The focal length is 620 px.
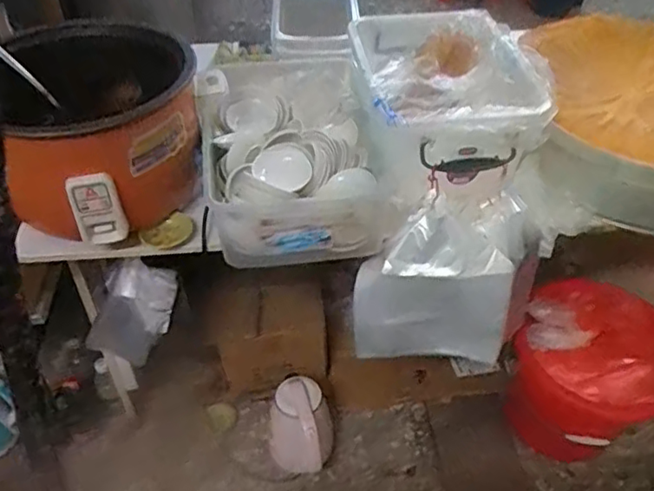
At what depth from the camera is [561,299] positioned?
4.871 feet

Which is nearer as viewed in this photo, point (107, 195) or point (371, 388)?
point (107, 195)

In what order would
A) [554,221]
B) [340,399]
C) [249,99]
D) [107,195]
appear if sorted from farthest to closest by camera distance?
[340,399] > [249,99] > [554,221] > [107,195]

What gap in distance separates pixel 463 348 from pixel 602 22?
76.3 centimetres

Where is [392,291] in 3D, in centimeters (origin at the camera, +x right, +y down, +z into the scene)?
(11.0, 7.6, 103.8)

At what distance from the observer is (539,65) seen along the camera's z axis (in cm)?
95.9

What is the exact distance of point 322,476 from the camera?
155.1cm

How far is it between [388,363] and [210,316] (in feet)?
1.68

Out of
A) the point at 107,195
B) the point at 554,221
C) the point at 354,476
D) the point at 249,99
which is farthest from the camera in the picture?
the point at 354,476

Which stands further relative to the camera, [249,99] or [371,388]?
[371,388]

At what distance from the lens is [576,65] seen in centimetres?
124.2

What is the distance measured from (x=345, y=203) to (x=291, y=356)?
2.781ft

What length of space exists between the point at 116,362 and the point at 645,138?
1103 millimetres

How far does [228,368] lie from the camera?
64.84 inches

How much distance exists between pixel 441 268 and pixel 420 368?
2.610 ft

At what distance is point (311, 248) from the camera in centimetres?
95.5

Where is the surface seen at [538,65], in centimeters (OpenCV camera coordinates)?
(32.8, -28.0, 96.2)

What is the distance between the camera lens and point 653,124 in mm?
1097

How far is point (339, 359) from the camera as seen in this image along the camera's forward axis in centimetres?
172.9

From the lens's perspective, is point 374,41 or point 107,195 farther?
point 374,41

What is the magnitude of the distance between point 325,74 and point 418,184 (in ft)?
1.01

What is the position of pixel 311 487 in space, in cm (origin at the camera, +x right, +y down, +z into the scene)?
(-3.8, 60.1, 154.0)

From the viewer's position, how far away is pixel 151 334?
4.033 ft
